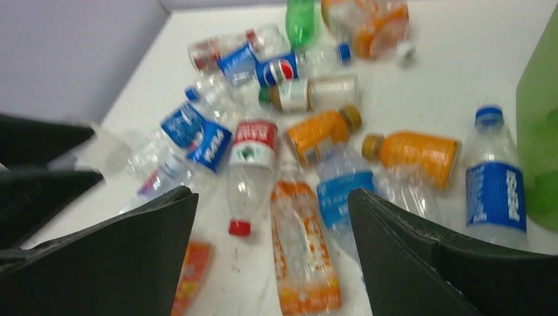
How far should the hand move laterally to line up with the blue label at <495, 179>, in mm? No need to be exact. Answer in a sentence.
My estimate is 244 mm right.

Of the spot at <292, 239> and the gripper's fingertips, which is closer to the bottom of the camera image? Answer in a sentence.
The spot at <292, 239> is closer to the bottom edge than the gripper's fingertips.

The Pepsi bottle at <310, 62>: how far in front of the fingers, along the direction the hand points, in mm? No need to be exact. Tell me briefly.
About 380 mm along the axis.

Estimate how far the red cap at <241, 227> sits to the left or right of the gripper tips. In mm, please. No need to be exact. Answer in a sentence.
It comes to 47 mm left.

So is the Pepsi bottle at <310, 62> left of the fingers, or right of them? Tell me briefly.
Going by the photo, right.

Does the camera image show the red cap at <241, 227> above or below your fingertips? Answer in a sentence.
The red cap at <241, 227> appears below the fingertips in the camera image.

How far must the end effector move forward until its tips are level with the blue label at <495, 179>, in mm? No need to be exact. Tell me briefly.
About 99 mm, forward only.

